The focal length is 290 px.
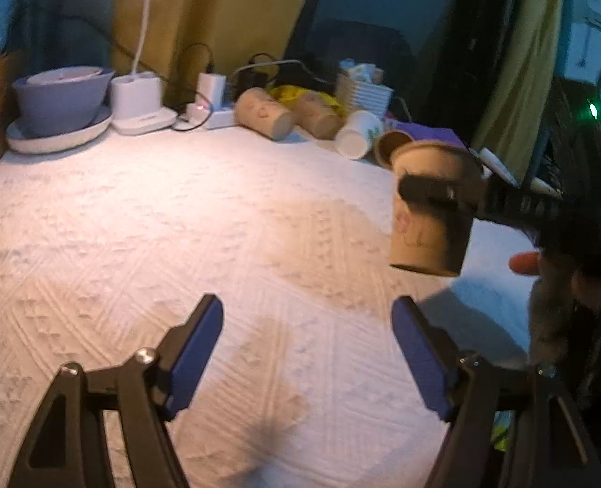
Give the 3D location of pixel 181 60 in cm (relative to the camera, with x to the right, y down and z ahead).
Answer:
(-20.4, -30.6, 37.9)

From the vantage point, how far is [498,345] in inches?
7.72

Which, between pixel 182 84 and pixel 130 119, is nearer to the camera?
pixel 130 119

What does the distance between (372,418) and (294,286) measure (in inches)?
4.20

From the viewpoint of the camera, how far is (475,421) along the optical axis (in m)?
0.05

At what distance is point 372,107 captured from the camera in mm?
549

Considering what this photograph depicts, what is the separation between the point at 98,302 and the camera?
0.14 m

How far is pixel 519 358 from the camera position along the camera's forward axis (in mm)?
187

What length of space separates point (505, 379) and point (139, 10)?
52.3 cm

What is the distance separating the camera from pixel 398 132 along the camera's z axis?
41.7 centimetres

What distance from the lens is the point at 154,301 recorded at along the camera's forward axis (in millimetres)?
160

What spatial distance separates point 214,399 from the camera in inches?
4.97

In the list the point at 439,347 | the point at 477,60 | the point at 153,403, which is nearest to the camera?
the point at 153,403

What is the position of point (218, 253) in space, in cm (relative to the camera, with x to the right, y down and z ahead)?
(-6.1, 0.8, 21.1)

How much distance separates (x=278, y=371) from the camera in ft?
0.49

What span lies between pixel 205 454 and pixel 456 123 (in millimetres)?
1267

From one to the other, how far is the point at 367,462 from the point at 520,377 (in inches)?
3.69

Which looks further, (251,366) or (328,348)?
(328,348)

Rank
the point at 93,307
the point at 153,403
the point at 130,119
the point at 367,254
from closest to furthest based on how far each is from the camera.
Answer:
1. the point at 153,403
2. the point at 93,307
3. the point at 367,254
4. the point at 130,119

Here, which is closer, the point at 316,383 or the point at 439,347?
the point at 439,347

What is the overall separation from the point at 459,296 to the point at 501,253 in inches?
6.05

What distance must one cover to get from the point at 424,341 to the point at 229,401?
0.326 feet

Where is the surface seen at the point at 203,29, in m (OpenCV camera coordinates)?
(-0.169, -0.361, 0.365)
